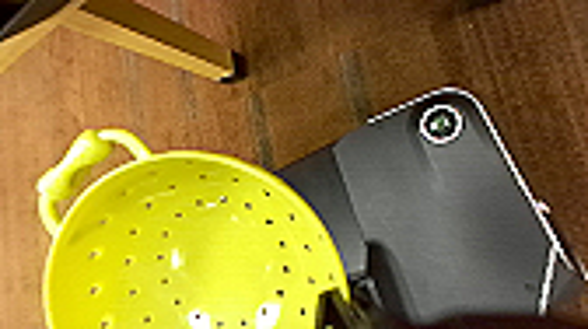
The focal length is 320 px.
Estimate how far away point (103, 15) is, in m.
0.614
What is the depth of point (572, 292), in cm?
39.6
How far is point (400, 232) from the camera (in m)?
0.465
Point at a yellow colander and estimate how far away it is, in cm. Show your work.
Pixel: (194, 246)
Endpoints: (50, 229), (323, 229)
Span in pixels = 323 - 50 = 273 px
Physical span ≈ 13.2 cm
Distance from the camera = focal length · physical span / span in pixels = 320 · 13.2 / 273 = 15.5 cm
